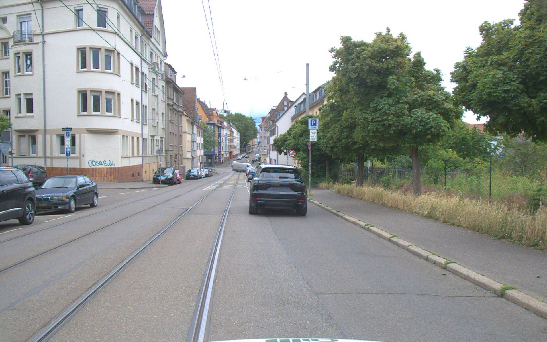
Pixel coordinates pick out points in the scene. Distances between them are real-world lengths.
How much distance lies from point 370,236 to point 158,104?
1950 inches

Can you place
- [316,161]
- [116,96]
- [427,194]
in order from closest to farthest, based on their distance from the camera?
[427,194] < [316,161] < [116,96]

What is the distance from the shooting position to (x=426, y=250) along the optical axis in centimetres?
881

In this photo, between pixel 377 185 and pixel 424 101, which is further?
pixel 377 185

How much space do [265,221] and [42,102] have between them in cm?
3220

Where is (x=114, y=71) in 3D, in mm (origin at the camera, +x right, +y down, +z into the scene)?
(-13512, -7583, 38018)

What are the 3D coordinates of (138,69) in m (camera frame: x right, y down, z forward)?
(-13.91, -9.39, 46.00)

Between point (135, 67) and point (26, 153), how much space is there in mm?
12236

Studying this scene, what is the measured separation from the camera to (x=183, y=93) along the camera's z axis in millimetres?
78421

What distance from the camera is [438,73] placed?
55.6 feet

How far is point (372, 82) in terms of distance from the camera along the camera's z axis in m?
15.7

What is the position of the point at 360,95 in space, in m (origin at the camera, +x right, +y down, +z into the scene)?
(3.18, -2.66, 17.64)

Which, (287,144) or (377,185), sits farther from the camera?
(287,144)

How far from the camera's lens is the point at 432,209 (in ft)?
45.0

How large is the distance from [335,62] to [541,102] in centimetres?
1059

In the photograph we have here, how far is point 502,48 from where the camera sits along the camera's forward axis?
927cm

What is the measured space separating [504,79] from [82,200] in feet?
51.8

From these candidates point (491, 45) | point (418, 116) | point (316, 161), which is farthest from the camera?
point (316, 161)

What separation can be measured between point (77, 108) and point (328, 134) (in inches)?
929

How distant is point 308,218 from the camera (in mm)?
14947

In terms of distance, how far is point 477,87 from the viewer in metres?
9.10

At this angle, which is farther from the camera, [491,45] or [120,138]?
[120,138]

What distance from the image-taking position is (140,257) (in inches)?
316
